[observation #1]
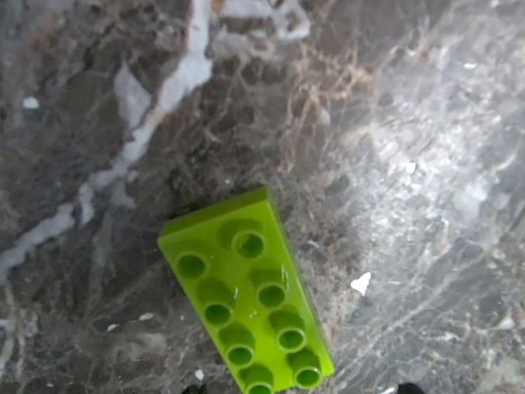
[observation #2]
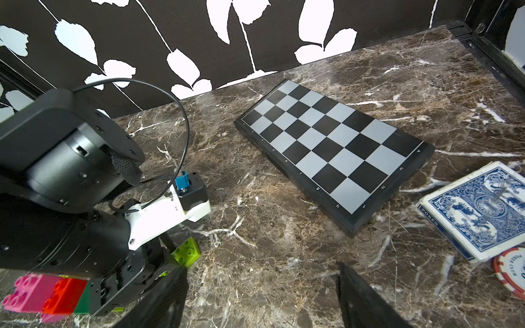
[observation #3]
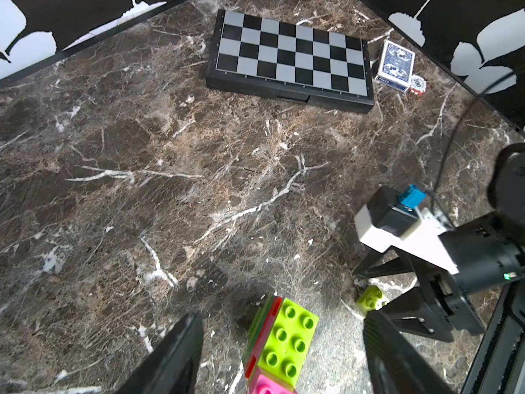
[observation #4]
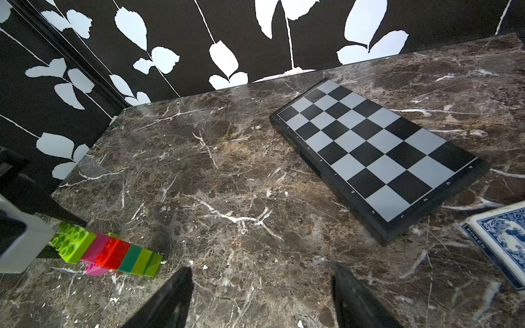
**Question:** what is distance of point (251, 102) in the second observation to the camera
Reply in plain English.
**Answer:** About 438 mm.

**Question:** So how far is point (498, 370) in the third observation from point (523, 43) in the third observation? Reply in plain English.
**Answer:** I'd say 557 mm.

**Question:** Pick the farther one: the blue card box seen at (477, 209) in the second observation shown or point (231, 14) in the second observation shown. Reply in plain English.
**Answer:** It would be point (231, 14) in the second observation shown.

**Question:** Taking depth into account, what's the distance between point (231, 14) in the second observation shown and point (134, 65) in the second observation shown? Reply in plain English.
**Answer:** About 318 mm apart.

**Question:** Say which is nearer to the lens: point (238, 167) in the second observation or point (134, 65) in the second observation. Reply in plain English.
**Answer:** It looks like point (238, 167) in the second observation is nearer.

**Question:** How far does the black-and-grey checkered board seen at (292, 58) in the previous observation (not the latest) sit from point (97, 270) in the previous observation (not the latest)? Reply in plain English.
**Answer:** I get 400 mm.

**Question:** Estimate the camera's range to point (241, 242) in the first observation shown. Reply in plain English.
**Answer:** The camera is 96 mm from point (241, 242) in the first observation shown.

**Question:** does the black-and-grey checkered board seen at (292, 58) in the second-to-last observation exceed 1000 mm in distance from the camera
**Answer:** no

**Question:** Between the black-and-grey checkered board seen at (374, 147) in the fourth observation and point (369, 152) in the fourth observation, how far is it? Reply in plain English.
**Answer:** The distance is about 11 mm.

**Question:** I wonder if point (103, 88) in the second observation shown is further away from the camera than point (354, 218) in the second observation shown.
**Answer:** yes

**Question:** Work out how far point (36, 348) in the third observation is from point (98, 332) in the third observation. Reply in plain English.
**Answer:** Looks like 57 mm.

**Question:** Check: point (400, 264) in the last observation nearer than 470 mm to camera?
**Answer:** yes

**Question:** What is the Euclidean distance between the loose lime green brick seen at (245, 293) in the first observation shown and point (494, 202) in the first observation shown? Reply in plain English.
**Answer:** roughly 78 mm

